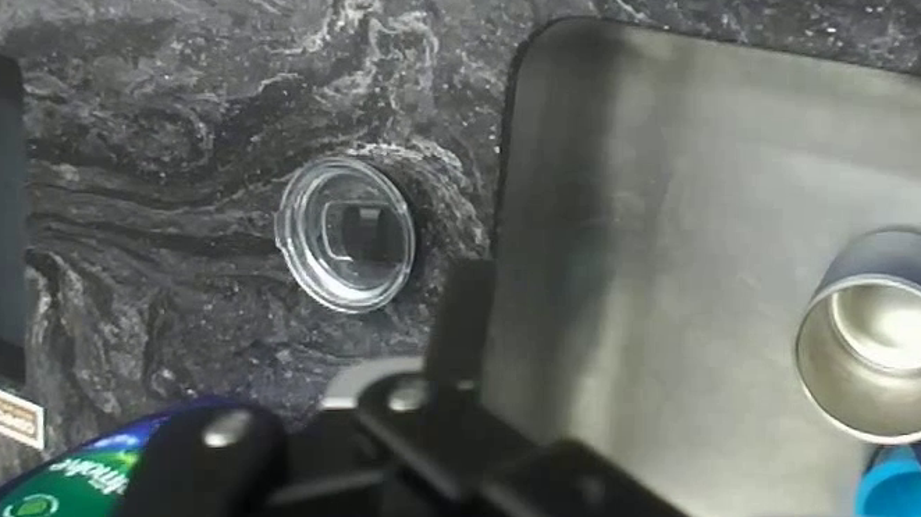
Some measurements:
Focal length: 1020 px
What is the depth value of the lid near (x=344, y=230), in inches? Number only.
23.7
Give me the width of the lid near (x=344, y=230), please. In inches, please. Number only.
3.7
